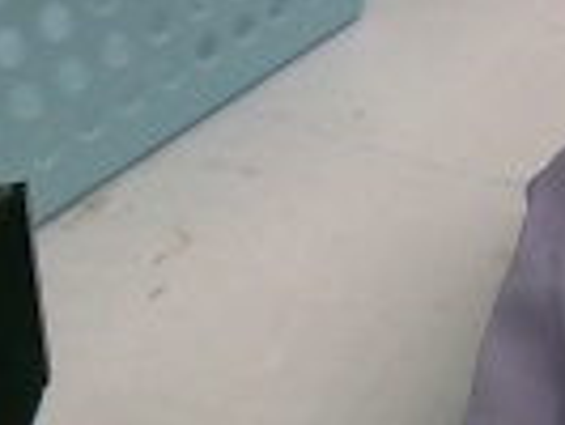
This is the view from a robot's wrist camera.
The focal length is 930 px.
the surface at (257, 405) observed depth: 19.6 centimeters
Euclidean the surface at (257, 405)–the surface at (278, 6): 14.3 centimeters
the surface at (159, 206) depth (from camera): 25.7 centimeters
